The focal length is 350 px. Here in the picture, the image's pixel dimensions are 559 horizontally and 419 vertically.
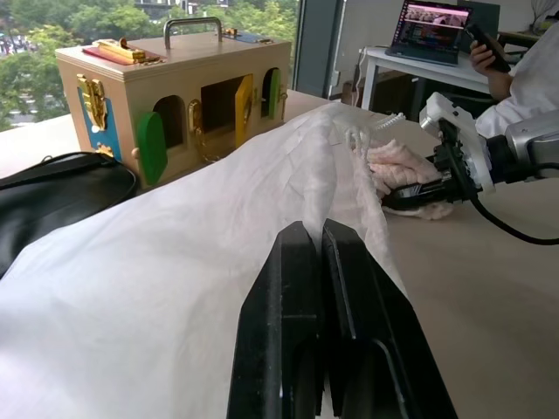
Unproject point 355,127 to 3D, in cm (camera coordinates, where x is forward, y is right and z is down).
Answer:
(14.4, 3.2, -3.5)

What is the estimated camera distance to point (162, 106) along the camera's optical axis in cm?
37.2

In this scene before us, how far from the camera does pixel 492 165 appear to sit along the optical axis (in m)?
0.30

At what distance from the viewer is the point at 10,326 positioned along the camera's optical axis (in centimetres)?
14.9

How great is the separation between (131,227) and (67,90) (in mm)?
306

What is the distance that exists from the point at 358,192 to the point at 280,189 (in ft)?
0.10

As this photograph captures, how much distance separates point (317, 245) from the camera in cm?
8.3

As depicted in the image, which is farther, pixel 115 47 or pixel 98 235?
pixel 115 47

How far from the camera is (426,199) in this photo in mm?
335

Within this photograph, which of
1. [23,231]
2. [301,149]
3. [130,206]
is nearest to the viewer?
[301,149]

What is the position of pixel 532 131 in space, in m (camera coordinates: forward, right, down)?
(0.289, 0.214, -0.068)

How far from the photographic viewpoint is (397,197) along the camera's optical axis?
35.0 centimetres

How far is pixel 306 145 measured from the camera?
0.456 feet

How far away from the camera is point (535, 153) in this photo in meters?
0.29

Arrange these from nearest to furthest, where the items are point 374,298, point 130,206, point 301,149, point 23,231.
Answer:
point 374,298 → point 301,149 → point 130,206 → point 23,231

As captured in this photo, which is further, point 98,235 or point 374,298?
point 98,235

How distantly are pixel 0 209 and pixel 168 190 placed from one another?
0.20m

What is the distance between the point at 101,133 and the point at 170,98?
89 mm

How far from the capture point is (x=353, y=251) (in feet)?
0.24

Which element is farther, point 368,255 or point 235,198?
point 235,198

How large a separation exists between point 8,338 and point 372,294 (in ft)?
0.52

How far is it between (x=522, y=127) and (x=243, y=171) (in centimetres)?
27.1

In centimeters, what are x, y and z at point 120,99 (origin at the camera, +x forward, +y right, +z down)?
(33.0, -15.3, -10.8)
